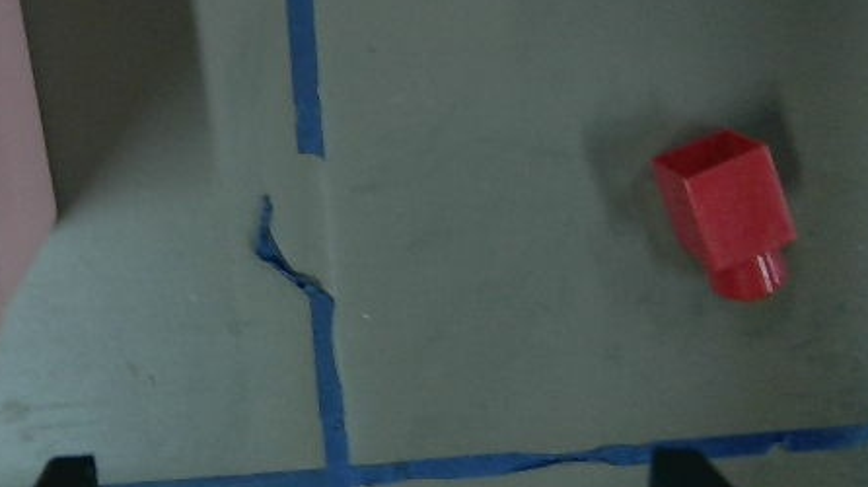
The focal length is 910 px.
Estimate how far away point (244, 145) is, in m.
0.340
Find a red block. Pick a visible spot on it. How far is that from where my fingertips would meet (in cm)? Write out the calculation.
Where the fingertips would meet: pixel (368, 472), depth: about 16.0 cm
Red block: pixel (719, 184), depth: about 31.3 cm
Forward = object depth - fingertip depth = 31.3 - 16.0 = 15.3 cm
Right of the fingertips: about 13.2 cm
Down from the fingertips: about -4.5 cm
Total distance = sqrt(forward^2 + right^2 + down^2) = sqrt(15.3^2 + 13.2^2 + (-4.5)^2) = 20.7 cm
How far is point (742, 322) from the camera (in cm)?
35.5
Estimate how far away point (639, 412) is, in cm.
36.2
